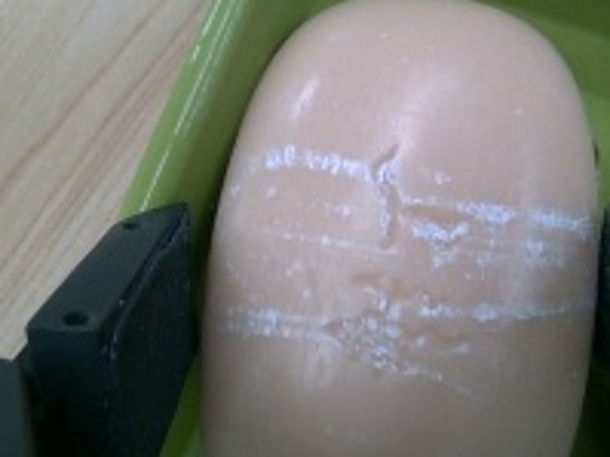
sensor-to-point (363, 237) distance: 7.7 cm
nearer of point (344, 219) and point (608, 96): Point (344, 219)
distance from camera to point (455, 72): 8.3 cm
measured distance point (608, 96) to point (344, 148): 5.8 cm
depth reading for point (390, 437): 7.4 cm
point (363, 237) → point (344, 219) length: 0.3 cm
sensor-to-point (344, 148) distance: 8.1 cm
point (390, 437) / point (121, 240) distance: 4.1 cm
